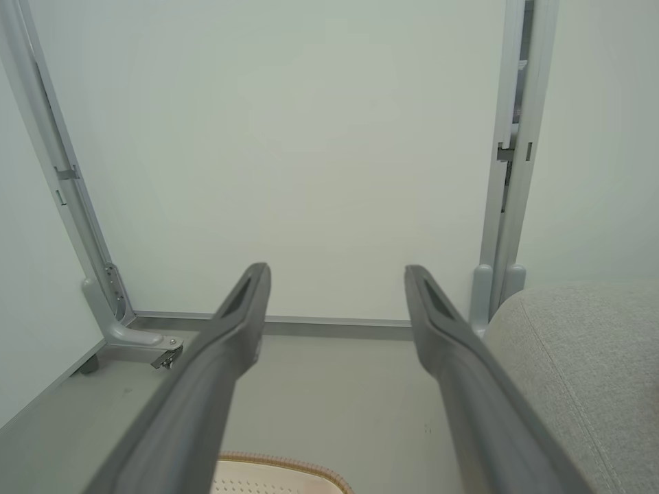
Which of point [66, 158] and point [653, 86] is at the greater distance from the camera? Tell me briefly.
Of point [66, 158] and point [653, 86], the one farther from the camera is point [66, 158].

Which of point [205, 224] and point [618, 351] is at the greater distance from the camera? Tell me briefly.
Of point [205, 224] and point [618, 351], the one farther from the camera is point [205, 224].

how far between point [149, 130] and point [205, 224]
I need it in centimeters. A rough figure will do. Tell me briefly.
Measured point to point, point [149, 130] and point [205, 224] are 24 cm apart.

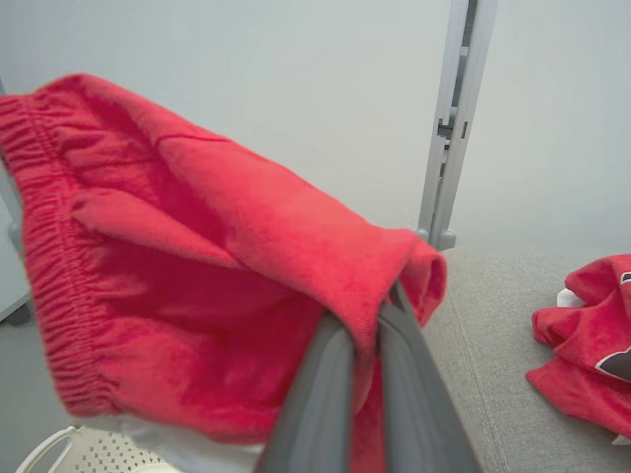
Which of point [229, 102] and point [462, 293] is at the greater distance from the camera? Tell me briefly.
Of point [229, 102] and point [462, 293], the one farther from the camera is point [229, 102].

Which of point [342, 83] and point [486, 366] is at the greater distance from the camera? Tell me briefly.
Of point [342, 83] and point [486, 366], the one farther from the camera is point [342, 83].

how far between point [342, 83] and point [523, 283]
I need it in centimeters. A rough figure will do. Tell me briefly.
Measured point to point, point [342, 83] and point [523, 283] are 50 cm apart.

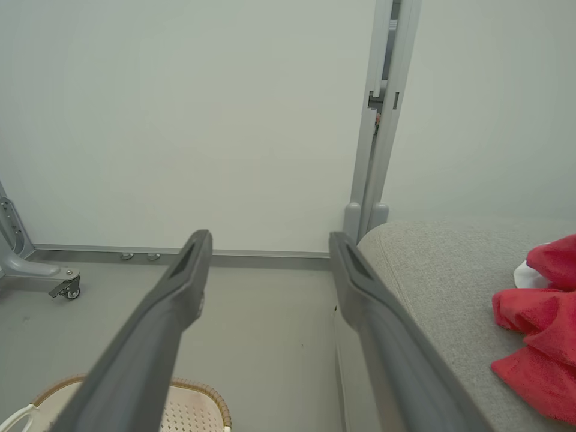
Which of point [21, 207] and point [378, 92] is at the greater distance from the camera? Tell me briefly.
Of point [21, 207] and point [378, 92], the one farther from the camera is point [21, 207].

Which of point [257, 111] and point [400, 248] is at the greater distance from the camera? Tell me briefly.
Of point [257, 111] and point [400, 248], the one farther from the camera is point [257, 111].

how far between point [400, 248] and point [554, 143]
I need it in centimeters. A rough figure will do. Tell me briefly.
Measured point to point, point [400, 248] and point [554, 143] are 54 cm apart.

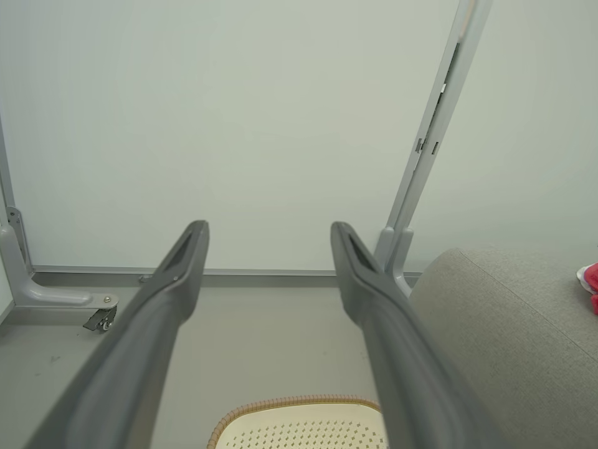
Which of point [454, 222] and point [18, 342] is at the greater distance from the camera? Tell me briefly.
Of point [454, 222] and point [18, 342], the one farther from the camera is point [454, 222].

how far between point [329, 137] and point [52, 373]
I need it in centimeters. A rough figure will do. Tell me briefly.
Measured point to point, point [329, 137] and point [52, 373] are 77 cm apart.

